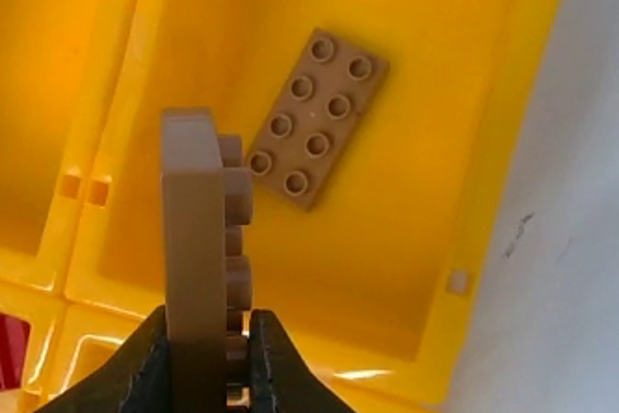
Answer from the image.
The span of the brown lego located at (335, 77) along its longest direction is 2.4in.
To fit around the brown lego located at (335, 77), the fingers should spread 1.2in.
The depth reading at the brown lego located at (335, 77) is 10.8in.
